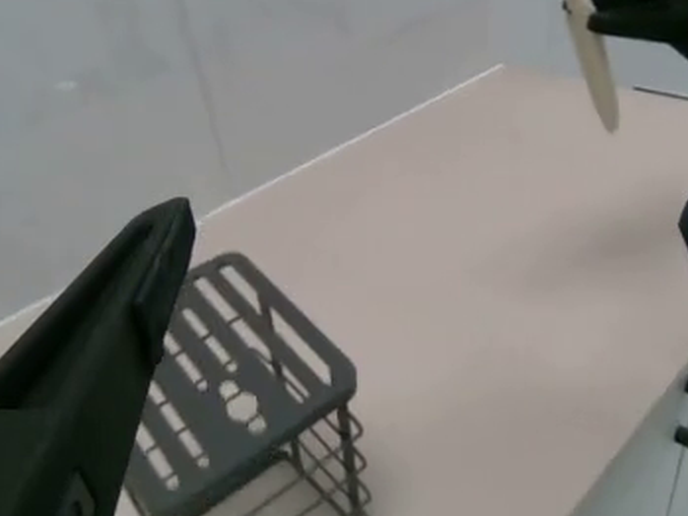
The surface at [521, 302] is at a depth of 61.9cm.
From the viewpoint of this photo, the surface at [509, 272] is 66.0cm away.
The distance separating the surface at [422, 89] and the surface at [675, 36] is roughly 66.5cm.
